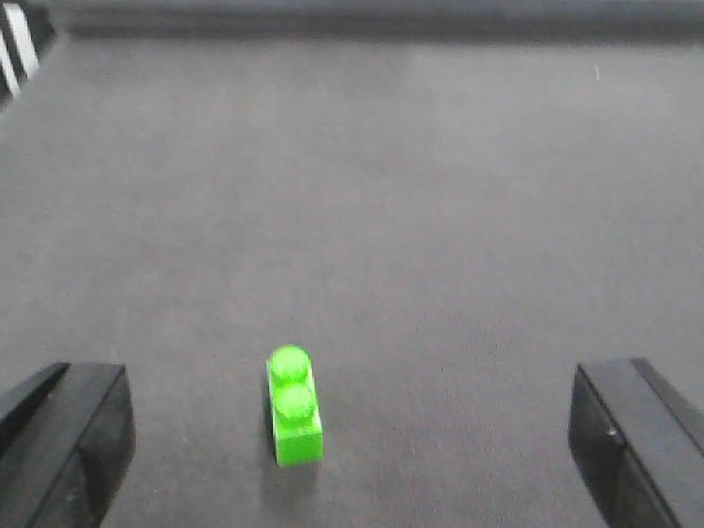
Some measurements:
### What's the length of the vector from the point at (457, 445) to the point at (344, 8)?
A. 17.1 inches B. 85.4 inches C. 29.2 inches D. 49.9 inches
C.

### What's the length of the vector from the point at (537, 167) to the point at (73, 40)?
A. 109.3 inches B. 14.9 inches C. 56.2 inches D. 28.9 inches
D.

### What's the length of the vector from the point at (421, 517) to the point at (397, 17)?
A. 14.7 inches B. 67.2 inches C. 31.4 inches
C.

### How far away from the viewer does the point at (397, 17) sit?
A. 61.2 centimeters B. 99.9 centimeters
B.

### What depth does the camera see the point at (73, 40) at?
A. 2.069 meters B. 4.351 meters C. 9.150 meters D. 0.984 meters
D.

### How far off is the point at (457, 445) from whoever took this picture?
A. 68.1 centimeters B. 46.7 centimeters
B.

